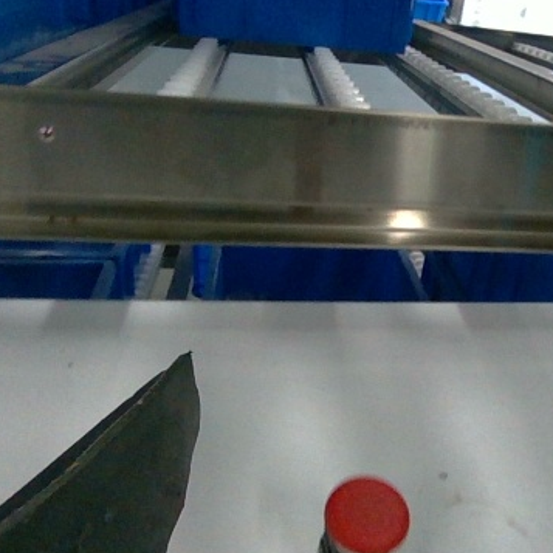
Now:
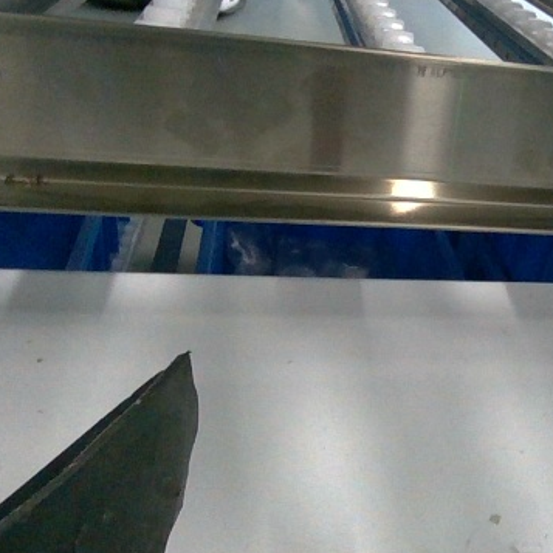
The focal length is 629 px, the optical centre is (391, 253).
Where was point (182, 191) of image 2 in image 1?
[186, 223]
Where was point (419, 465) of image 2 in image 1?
[380, 438]
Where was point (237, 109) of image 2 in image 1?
[228, 155]
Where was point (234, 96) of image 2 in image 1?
[226, 145]
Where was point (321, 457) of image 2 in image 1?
[299, 432]
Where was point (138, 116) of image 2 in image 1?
[154, 163]
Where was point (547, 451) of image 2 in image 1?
[489, 427]
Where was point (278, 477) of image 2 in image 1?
[264, 447]
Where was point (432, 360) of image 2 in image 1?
[394, 361]
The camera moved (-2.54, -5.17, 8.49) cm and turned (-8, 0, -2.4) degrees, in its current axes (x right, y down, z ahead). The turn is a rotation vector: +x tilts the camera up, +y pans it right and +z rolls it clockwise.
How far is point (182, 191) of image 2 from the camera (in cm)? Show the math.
Same point in image 1: (186, 223)
Lens distortion: small
Corrected for the turn = (186, 223) rotated by (8, 0, 2.4) degrees = (186, 125)
Disparity in y = 125 - 191 = -66 px
Pixels from centre = 125 - 253 = -128 px
Depth = (focal length * move down - pixels from centre * move ahead) / disparity = (629 * (-5.17) - (-128) * 8.49) / (-66) = (-3251.93 - (-1086.72)) / (-66) = -2165.21 / (-66) = 32.8 cm
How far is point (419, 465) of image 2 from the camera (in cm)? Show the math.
Same point in image 1: (380, 438)
Lens distortion: small
Corrected for the turn = (380, 438) rotated by (8, 0, 2.4) degrees = (375, 345)
Disparity in y = 345 - 465 = -120 px
Pixels from centre = 345 - 253 = 92 px
Depth = (focal length * move down - pixels from centre * move ahead) / disparity = (629 * (-5.17) - 92 * 8.49) / (-120) = (-3251.93 - 781.08) / (-120) = -4033.01 / (-120) = 33.6 cm
